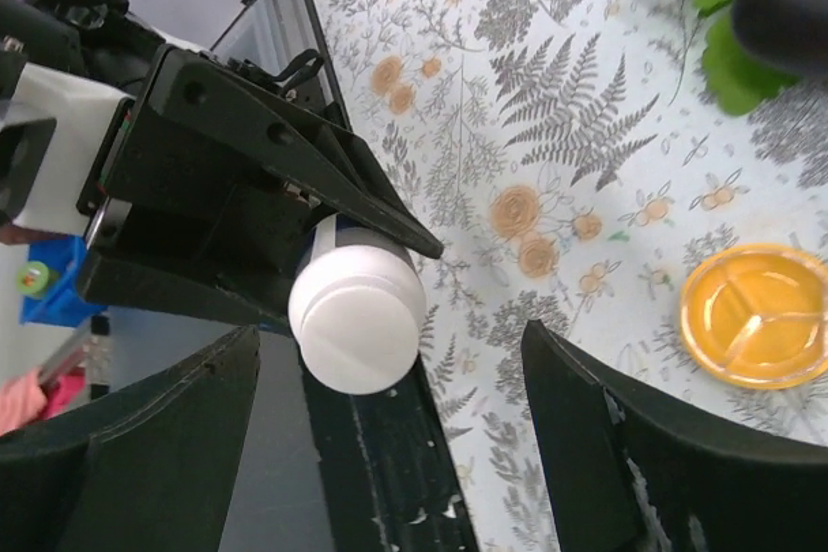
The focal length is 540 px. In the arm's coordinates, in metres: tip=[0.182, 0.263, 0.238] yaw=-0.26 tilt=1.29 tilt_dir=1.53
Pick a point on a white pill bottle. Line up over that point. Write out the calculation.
White pill bottle: pixel (358, 299)
Going straight down, the gripper lands at: (629, 400)
Offset right in the picture ≈ -0.019 m
Offset up in the picture ≈ 0.016 m
Picture right, in the arm's axes = (cos(yaw), sin(yaw)) = (cos(-0.26), sin(-0.26)) = (0.966, -0.257)
Picture up, in the arm's axes = (-sin(yaw), cos(yaw)) = (0.257, 0.966)
Move = offset right × picture right + offset up × picture up = -0.019 × (0.966, -0.257) + 0.016 × (0.257, 0.966) = (-0.014, 0.020) m
Target = tip + move = (0.182, 0.263) + (-0.014, 0.020) = (0.168, 0.283) m
Length of the move = √((-0.014)² + 0.020²) = 0.024 m
Lined up before the move (within 0.02 m)? 0.024 ≥ 0.02, so no
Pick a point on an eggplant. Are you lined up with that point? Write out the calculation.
Eggplant: pixel (782, 3)
Going straight down, the gripper lands at: (629, 400)
Offset right in the picture ≈ 0.115 m
Offset up in the picture ≈ 0.169 m
Picture right, in the arm's axes = (cos(yaw), sin(yaw)) = (cos(-0.26), sin(-0.26)) = (0.966, -0.257)
Picture up, in the arm's axes = (-sin(yaw), cos(yaw)) = (0.257, 0.966)
Move = offset right × picture right + offset up × picture up = 0.115 × (0.966, -0.257) + 0.169 × (0.257, 0.966) = (0.155, 0.134) m
Target = tip + move = (0.182, 0.263) + (0.155, 0.134) = (0.337, 0.397) m
Length of the move = √(0.155² + 0.134²) = 0.205 m
Lined up (within 0.02 m)? 0.205 ≥ 0.02, so no
